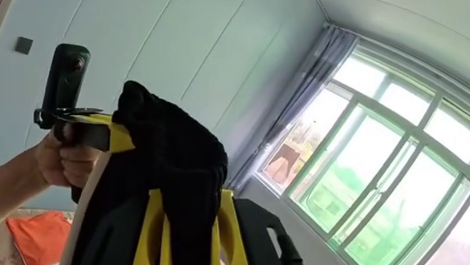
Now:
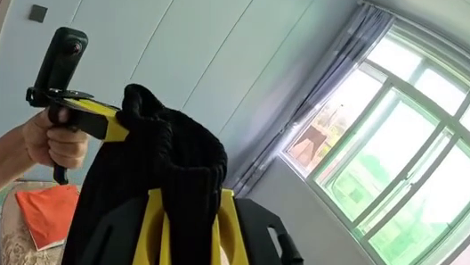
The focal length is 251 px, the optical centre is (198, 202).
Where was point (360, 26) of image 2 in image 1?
[325, 48]
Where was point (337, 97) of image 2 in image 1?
[308, 116]
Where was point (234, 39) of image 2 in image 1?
[209, 67]
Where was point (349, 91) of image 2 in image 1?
[318, 110]
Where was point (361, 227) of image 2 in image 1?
[337, 237]
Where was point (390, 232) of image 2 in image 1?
[368, 239]
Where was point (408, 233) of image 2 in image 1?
[387, 239]
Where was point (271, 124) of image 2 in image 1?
[245, 146]
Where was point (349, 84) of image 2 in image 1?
[317, 103]
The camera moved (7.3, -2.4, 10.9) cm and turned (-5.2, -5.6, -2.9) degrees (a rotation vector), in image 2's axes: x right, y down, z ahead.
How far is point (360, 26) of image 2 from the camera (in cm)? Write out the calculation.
In image 1: (325, 48)
Lens distortion: too large to triangulate
Depth by eye ≈ 256.0 cm
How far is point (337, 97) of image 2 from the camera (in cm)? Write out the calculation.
In image 1: (308, 116)
Lens distortion: too large to triangulate
Depth by eye ≈ 307.6 cm
